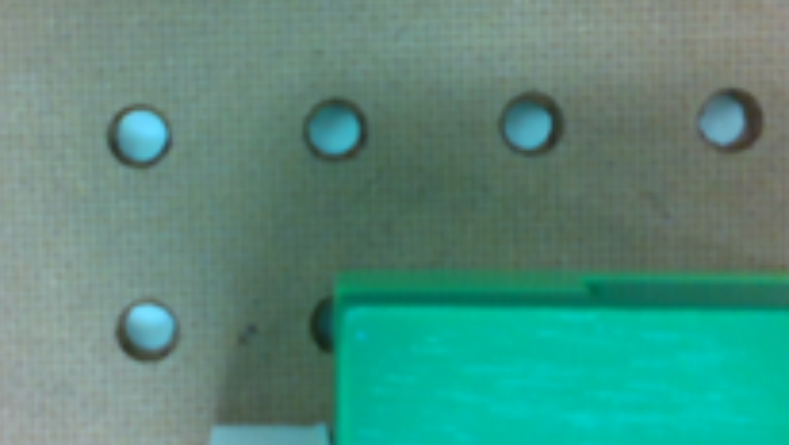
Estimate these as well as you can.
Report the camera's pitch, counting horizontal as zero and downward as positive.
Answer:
Roughly 83 deg
